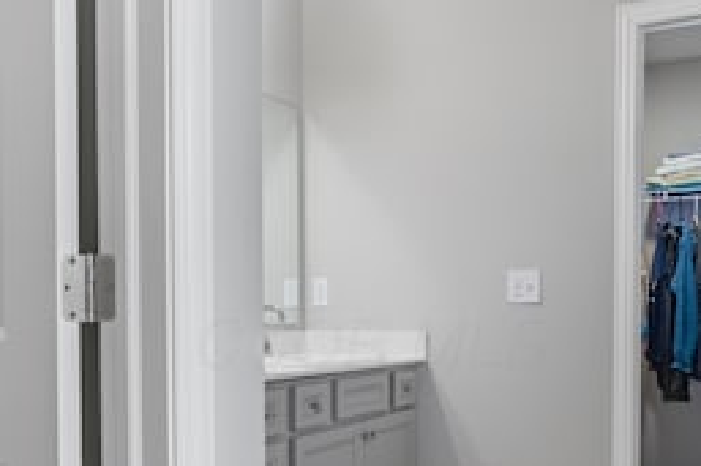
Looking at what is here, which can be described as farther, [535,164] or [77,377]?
[535,164]

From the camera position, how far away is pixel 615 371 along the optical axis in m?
2.58

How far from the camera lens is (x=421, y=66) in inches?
120

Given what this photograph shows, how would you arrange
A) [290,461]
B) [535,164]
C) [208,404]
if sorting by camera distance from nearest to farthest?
[208,404] → [290,461] → [535,164]

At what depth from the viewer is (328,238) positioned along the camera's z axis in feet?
10.3

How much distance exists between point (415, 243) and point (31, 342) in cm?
208

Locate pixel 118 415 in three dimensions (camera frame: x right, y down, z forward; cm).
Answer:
(-29, 23, 97)

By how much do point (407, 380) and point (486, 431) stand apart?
1.13ft

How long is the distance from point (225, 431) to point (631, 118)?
2.06 metres

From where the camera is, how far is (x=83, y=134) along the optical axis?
1047 mm

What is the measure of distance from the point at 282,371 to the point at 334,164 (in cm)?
125

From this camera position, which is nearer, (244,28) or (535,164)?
(244,28)

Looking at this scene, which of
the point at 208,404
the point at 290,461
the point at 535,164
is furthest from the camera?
the point at 535,164

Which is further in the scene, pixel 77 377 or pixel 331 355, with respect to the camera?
pixel 331 355

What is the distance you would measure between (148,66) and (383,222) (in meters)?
2.08

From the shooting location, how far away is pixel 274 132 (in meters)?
3.11

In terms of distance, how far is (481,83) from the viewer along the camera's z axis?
2926 millimetres

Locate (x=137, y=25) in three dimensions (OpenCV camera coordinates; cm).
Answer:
(-26, -24, 100)

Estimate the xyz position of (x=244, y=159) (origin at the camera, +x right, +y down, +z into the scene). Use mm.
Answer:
(-142, -92, 1093)

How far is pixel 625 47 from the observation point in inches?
105

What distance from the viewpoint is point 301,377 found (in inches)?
85.5

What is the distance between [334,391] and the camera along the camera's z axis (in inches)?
92.3

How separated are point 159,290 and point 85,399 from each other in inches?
7.2
